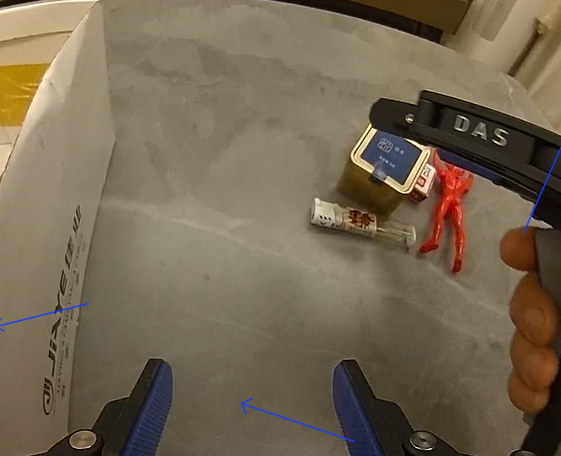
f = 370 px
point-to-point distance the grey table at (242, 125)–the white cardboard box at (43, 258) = 21.3 cm.
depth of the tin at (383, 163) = 23.9 cm.
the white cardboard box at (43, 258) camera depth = 12.5 cm.
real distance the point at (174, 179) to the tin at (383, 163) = 14.5 cm.
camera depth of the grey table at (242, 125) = 30.4 cm.
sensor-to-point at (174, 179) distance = 25.7 cm.
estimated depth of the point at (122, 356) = 18.2 cm.
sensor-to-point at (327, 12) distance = 50.7 cm.
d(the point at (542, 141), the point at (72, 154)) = 19.6 cm.
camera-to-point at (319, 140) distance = 31.5 cm.
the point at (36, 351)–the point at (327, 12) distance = 57.3 cm.
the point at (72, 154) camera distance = 15.5 cm.
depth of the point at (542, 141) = 10.4 cm.
